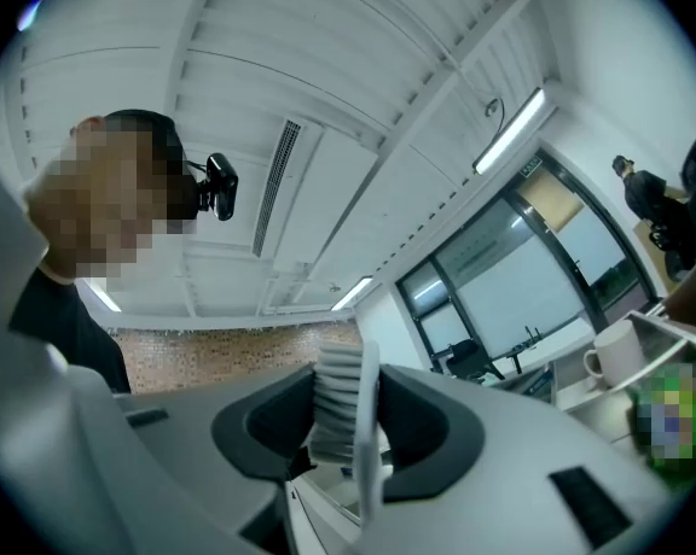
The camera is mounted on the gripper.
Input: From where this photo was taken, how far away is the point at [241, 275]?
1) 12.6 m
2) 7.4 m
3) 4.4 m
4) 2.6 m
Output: 4
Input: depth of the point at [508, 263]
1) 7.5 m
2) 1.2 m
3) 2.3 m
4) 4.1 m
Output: 3
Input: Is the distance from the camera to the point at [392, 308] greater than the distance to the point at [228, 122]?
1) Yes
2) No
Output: 1
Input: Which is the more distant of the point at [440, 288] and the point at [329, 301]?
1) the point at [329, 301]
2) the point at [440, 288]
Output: 1
